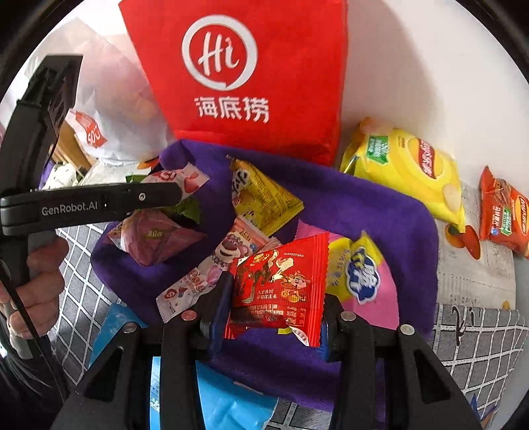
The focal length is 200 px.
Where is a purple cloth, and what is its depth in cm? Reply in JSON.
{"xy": [346, 205], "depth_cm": 20.4}
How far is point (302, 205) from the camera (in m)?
0.215
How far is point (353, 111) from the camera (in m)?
0.237
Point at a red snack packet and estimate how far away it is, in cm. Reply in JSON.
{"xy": [280, 284], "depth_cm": 9.1}
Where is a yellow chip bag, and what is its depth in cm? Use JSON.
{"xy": [260, 199], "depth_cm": 18.9}
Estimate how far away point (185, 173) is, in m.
0.157
